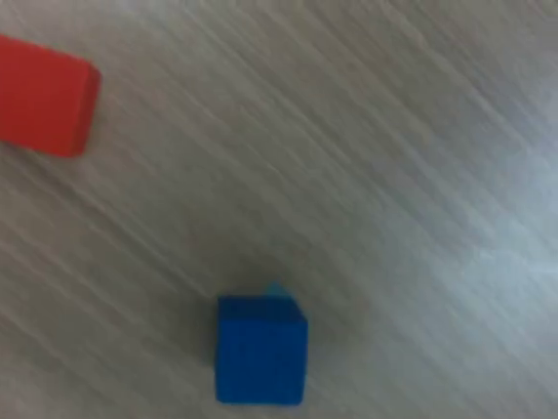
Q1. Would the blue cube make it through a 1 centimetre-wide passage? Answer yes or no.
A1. No

